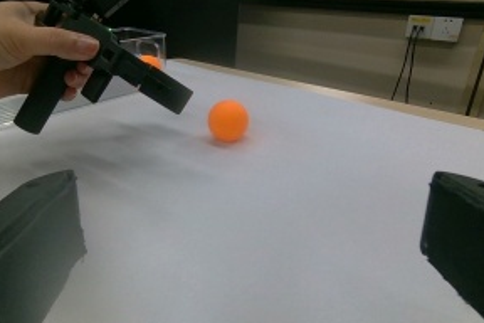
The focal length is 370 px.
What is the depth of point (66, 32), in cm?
26.3
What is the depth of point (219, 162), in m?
0.321
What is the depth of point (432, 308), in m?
0.179
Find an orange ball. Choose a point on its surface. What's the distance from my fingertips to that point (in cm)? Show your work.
Where the fingertips would meet: at (245, 180), depth ≈ 11.2 cm
Orange ball: at (227, 121), depth ≈ 34.0 cm
Forward = object depth - fingertip depth = 34.0 - 11.2 = 22.8 cm
Right of the fingertips ≈ 0.2 cm
Down from the fingertips ≈ -4.1 cm
Total distance = √(forward² + right² + down²) = √(22.8² + 0.2² + (-4.1)²) = 23.2 cm
